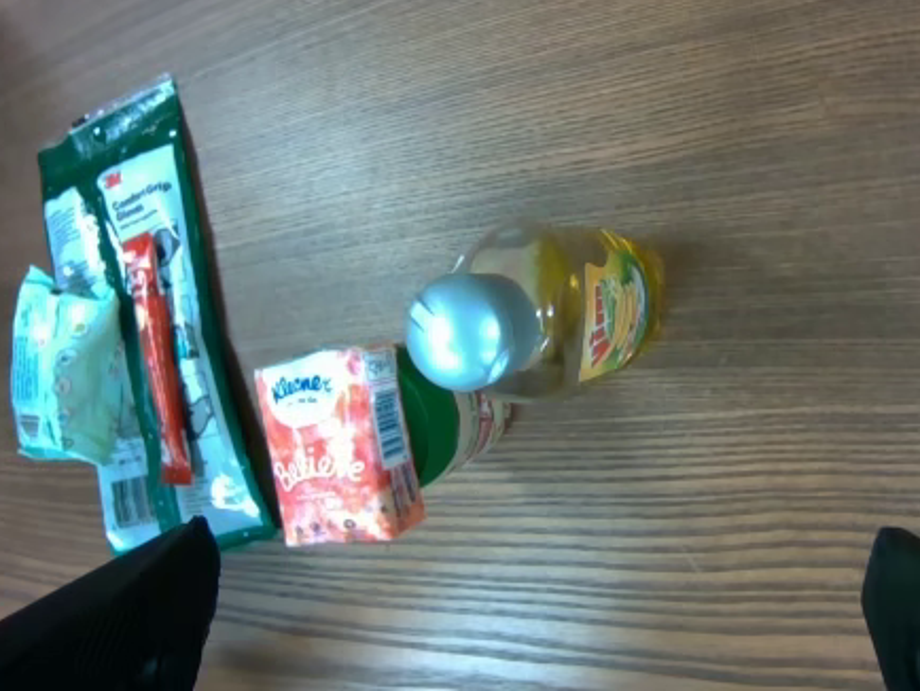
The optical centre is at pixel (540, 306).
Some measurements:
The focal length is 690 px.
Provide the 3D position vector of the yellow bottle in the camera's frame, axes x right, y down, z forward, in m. (0.000, 0.002, 0.195)
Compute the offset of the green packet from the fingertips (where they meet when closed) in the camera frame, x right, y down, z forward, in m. (-0.263, -0.105, 0.332)
